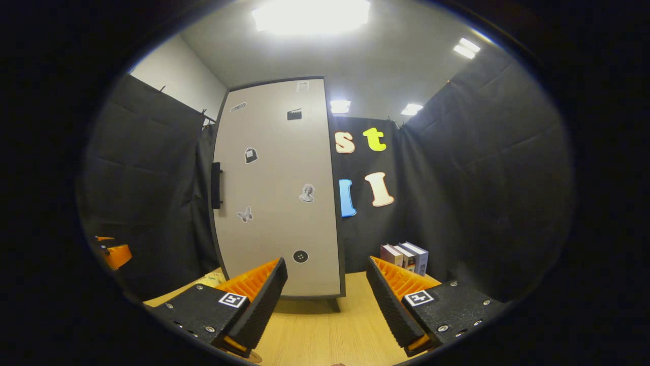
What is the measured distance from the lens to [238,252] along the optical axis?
0.40 m

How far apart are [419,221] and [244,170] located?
1.11 metres

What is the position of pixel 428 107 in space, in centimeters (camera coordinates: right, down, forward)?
(76.4, -67.4, 89.2)

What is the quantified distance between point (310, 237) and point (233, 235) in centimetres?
23.5

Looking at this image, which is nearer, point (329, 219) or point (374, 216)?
point (329, 219)

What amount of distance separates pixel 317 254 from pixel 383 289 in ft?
1.16

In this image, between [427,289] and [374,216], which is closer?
[427,289]

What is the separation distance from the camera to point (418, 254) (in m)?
0.43

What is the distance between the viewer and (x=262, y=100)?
1.476 ft

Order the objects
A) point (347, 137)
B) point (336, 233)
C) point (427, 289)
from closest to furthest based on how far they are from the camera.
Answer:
point (427, 289)
point (336, 233)
point (347, 137)

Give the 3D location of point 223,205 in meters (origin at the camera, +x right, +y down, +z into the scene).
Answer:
(-0.308, 0.064, 0.417)

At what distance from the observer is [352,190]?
122.3cm

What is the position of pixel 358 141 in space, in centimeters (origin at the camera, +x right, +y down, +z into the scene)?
(28.6, -46.2, 137.2)

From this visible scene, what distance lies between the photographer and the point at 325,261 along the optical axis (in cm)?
41.2

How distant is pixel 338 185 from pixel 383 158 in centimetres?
103.2

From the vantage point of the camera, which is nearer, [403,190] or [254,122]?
[254,122]

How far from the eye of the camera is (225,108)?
451mm

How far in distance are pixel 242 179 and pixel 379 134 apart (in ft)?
4.39

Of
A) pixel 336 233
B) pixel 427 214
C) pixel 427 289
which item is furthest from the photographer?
pixel 427 214

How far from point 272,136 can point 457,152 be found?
3.141ft

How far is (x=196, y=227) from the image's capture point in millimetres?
907

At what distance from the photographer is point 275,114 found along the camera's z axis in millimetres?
445

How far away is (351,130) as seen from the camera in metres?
1.40
